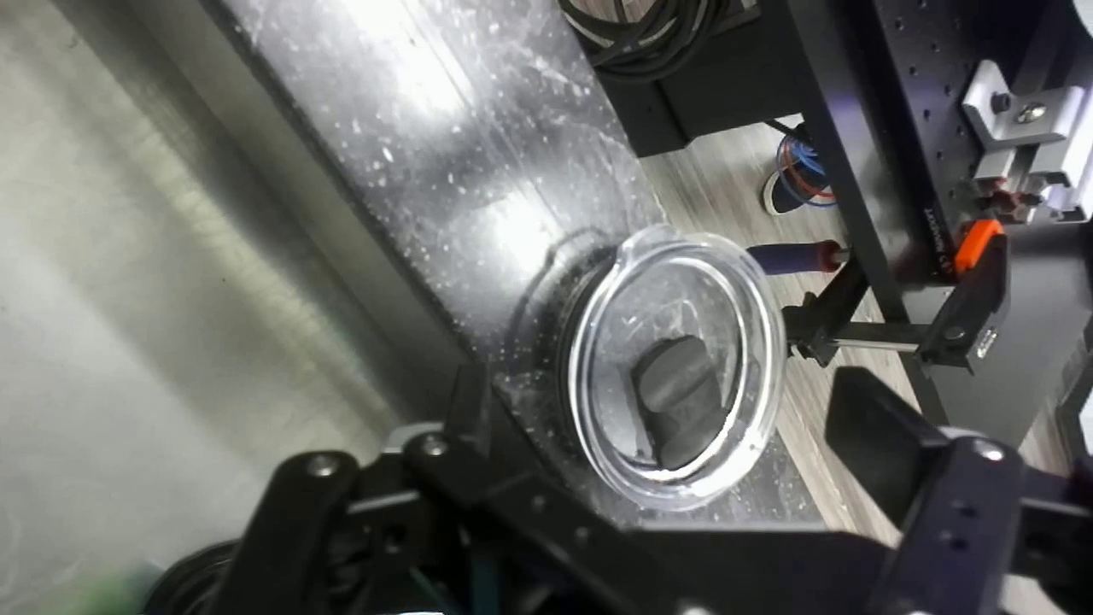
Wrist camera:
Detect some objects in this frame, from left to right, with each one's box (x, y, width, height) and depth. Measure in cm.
stainless steel sink: [0, 0, 431, 613]; 25.9 cm
black cable: [558, 0, 182, 82]; 40.2 cm
clear plastic lid: [564, 226, 222, 284]; 20.1 cm
black clamp: [782, 235, 227, 137]; 32.8 cm
metal bracket: [962, 60, 131, 163]; 35.1 cm

